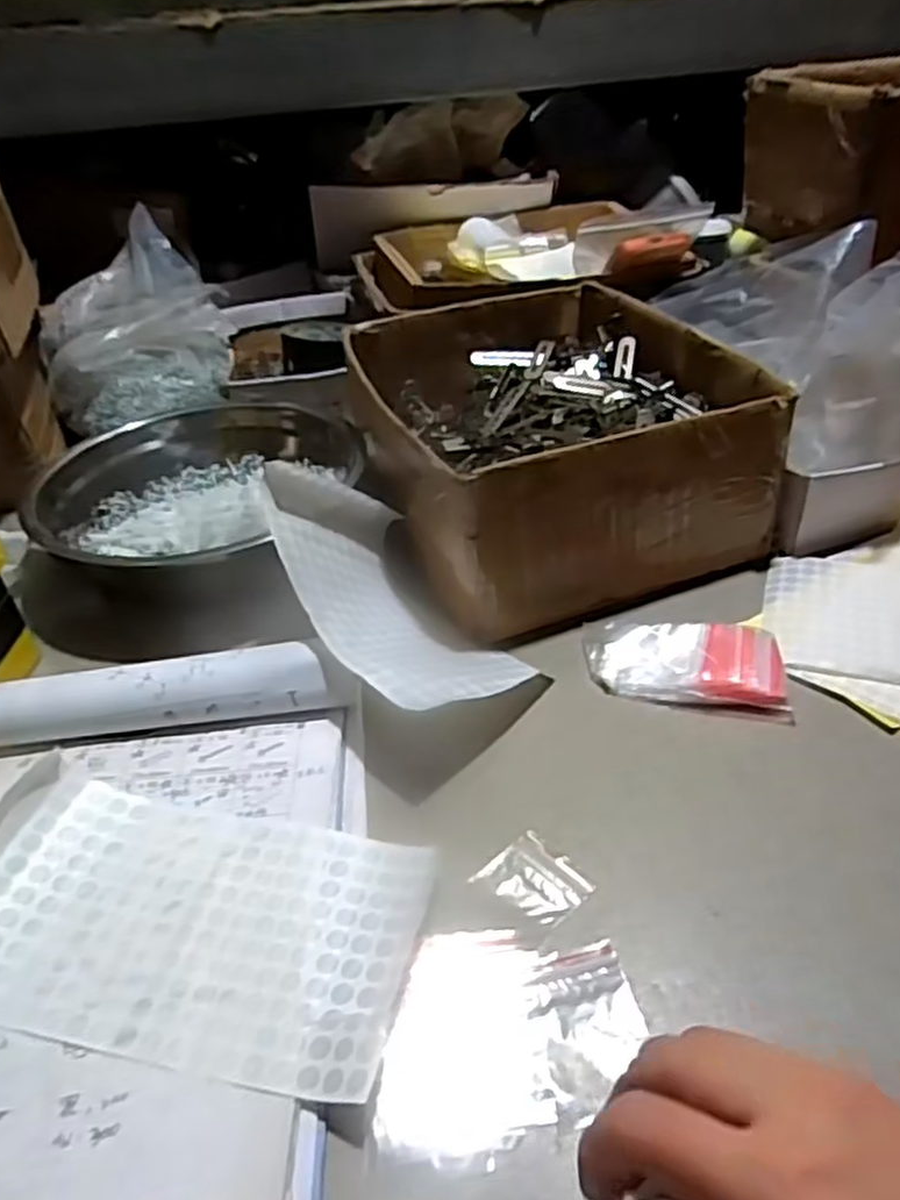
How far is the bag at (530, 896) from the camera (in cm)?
40.3
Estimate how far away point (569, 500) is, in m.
0.593
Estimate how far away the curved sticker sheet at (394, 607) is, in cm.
51.0
